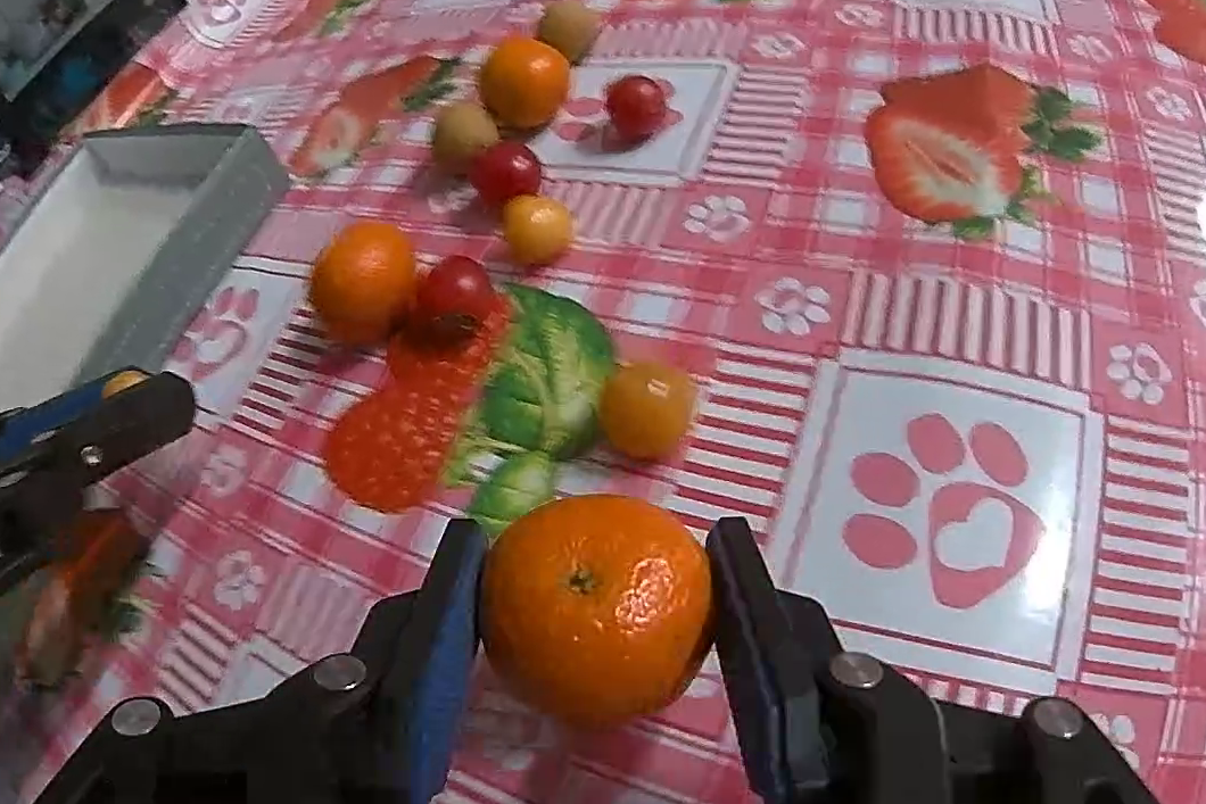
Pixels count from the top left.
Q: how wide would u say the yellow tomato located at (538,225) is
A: 2.1 centimeters
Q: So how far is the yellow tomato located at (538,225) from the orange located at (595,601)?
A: 13.1 centimeters
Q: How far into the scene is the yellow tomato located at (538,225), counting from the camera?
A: 20.3 centimeters
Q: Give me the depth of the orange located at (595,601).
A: 9.6 centimeters
